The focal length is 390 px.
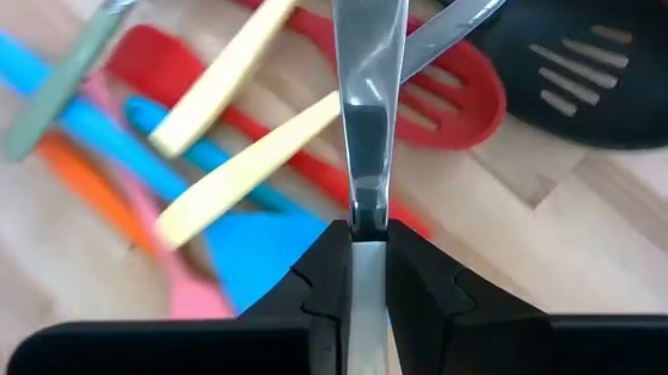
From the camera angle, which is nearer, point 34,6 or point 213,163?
point 213,163

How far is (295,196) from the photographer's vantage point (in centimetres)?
20.6

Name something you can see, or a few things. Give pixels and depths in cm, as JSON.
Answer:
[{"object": "slim metal utensil", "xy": [368, 69], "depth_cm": 9.0}]

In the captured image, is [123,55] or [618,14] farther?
[123,55]

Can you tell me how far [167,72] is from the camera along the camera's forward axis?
0.216 metres

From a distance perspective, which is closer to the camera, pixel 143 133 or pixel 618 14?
pixel 618 14

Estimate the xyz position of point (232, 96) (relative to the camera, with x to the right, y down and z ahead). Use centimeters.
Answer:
(-5.1, -4.6, 19.6)

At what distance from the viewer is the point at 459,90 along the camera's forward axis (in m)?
0.185

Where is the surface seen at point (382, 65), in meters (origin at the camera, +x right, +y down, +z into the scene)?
(0.012, -0.029, 0.090)

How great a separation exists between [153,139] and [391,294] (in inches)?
6.93

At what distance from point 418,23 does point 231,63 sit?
93mm

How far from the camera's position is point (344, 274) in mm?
75

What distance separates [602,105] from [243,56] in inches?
6.53

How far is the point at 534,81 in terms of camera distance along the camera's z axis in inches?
6.99

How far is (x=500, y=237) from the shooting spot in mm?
189

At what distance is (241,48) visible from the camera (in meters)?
0.189

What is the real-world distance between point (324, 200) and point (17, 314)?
201mm

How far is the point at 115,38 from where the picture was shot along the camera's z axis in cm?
22.7
